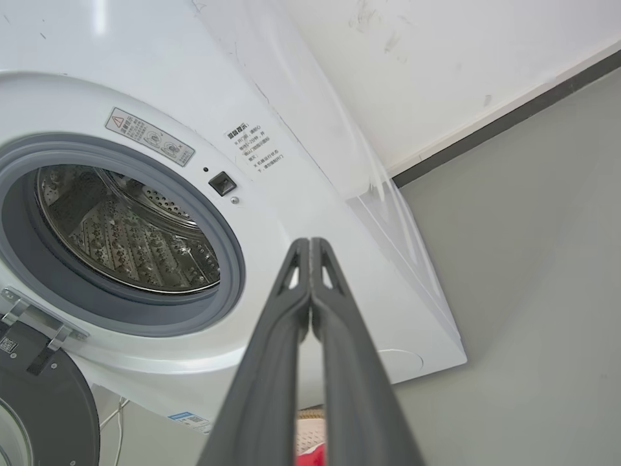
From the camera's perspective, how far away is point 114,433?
103.8 centimetres

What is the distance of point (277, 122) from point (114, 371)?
0.555m

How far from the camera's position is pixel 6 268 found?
43.7 cm

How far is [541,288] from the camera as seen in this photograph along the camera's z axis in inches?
21.43

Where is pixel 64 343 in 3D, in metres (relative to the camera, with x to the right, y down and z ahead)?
(-0.402, 0.181, 0.503)

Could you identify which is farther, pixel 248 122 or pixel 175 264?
pixel 175 264

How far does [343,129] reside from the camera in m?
0.562

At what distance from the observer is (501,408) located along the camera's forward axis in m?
0.464

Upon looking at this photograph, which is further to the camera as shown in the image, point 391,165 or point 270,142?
point 391,165

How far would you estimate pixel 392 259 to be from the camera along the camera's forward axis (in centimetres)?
38.9

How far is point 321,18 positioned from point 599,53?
26.15 inches

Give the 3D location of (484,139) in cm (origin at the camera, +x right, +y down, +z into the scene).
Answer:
(48.6, -26.2, 88.7)

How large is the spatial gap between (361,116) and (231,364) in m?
0.698

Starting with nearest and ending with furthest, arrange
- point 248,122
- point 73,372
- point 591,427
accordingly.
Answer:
1. point 248,122
2. point 591,427
3. point 73,372

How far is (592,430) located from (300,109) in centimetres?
53.2

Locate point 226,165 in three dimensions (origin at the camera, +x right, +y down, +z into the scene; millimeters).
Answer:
(-87, -69, 324)

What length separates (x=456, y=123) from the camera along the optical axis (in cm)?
86.7

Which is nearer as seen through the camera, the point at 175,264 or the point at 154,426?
the point at 175,264

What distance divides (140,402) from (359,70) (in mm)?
911

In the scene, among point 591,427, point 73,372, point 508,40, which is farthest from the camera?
point 508,40

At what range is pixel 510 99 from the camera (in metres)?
0.812

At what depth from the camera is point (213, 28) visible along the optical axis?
0.238 metres

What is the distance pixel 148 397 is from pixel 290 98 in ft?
2.048
